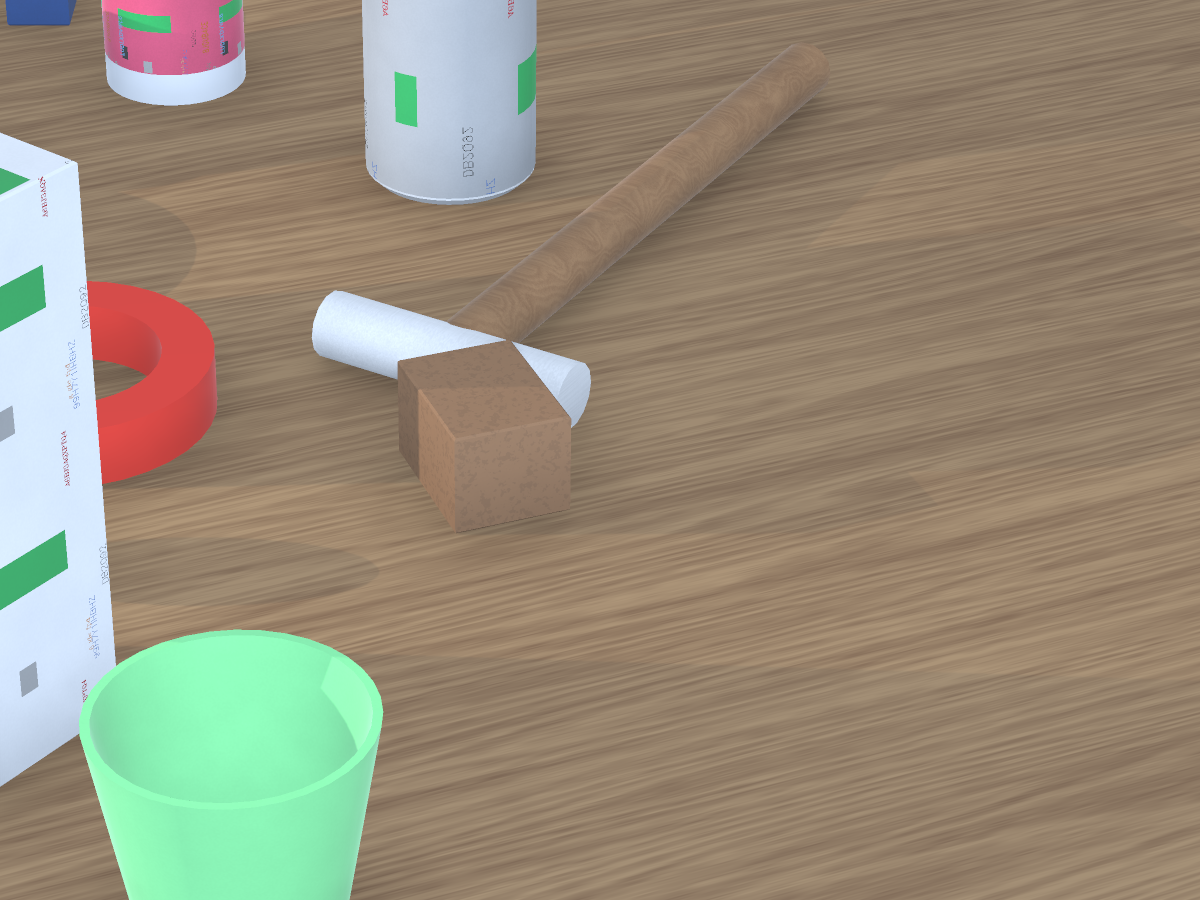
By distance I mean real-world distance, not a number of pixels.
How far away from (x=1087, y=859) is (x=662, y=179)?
1.444 feet

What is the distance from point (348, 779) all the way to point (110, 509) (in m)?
0.29

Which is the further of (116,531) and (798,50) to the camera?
(798,50)

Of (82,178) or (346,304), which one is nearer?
(346,304)

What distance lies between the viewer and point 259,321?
130.8 centimetres

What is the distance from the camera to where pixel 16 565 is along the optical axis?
3.334ft

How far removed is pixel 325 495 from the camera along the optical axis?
1198mm

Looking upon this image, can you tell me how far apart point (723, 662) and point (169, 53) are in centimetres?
49.1

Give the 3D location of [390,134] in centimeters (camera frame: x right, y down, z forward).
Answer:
(-8.9, -13.4, 138.5)

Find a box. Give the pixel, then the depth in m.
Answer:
(484, 435), 1.160 m

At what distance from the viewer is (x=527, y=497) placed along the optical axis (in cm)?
118.1

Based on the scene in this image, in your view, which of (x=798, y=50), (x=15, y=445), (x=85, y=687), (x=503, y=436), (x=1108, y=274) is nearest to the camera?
(x=15, y=445)

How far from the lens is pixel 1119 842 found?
103.2 cm

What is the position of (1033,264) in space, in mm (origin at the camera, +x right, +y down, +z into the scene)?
(181, -77, 1360)

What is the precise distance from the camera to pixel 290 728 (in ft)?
3.26

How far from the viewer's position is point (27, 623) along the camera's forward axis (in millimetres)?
1030

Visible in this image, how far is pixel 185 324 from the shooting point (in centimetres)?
125.7

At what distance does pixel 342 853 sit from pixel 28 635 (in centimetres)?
14.6
